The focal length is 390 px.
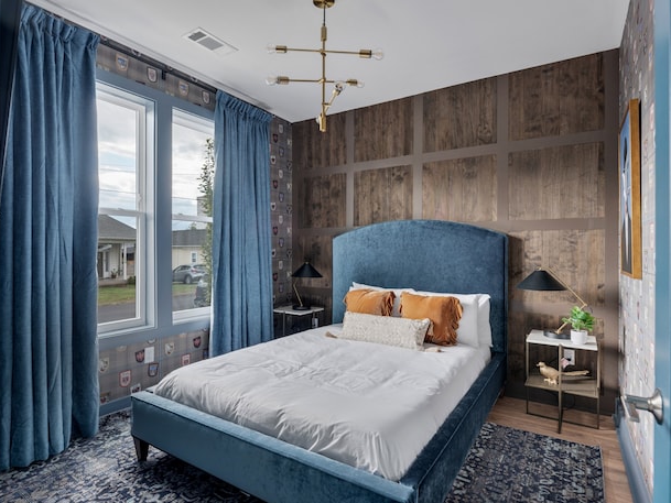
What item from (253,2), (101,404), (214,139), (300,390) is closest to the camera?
(300,390)

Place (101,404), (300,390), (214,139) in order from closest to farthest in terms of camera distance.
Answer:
(300,390)
(101,404)
(214,139)

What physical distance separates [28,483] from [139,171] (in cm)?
222

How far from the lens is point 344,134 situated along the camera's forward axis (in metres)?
4.27

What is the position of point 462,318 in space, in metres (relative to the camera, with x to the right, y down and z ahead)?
(0.99, 0.53, 3.11)

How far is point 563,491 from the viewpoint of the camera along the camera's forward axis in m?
2.04

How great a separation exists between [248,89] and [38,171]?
2001 millimetres

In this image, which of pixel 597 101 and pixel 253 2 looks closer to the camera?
pixel 253 2

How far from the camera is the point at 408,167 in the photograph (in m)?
3.88

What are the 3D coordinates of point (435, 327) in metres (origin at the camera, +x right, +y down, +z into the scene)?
(0.76, 0.58, 3.00)

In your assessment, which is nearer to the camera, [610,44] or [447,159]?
[610,44]

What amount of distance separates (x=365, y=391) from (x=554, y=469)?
1.21 metres

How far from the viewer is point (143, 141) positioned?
10.6 feet

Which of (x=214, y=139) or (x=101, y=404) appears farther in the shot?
(x=214, y=139)

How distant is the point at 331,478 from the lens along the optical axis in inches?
61.3

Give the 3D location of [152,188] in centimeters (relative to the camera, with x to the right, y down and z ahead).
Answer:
(-150, -51, 320)

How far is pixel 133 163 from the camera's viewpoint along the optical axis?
126 inches

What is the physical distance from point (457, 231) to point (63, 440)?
3.24 meters

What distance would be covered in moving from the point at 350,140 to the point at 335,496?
3.45 m

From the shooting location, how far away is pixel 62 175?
2482 millimetres

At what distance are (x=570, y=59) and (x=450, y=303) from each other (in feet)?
7.00

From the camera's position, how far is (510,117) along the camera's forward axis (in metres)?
3.38

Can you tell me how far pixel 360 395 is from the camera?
1.97 meters
